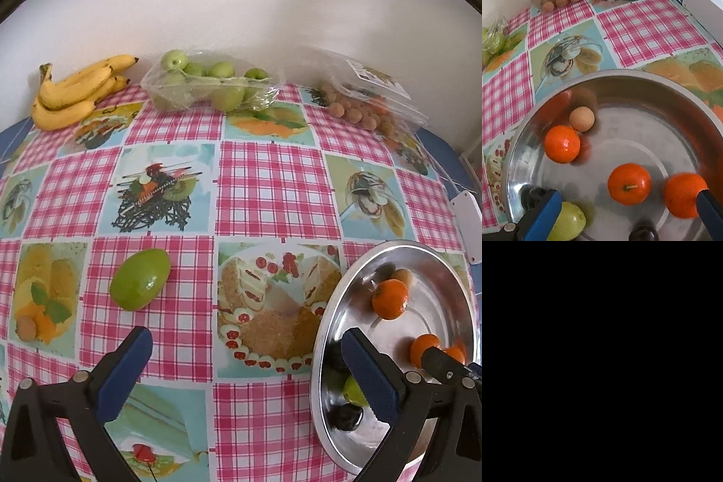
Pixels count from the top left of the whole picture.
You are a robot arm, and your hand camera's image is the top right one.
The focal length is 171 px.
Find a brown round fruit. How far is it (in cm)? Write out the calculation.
Location: (581, 119)
Edge pixels: (573, 128), (591, 110)
Apparent size = √((591 - 573)² + (128 - 110)²) = 25 px
Real size ≈ 2.5 cm
Depth = focal length · real size / apparent size = 171 · 2.5 / 25 = 17.1 cm
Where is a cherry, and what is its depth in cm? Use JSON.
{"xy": [643, 236], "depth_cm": 13.2}
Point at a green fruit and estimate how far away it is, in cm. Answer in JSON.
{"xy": [570, 221], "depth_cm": 13.4}
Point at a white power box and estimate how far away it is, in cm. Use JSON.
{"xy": [717, 22], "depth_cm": 15.6}
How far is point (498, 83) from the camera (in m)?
0.21
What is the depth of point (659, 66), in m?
0.18
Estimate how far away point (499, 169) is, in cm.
18.6
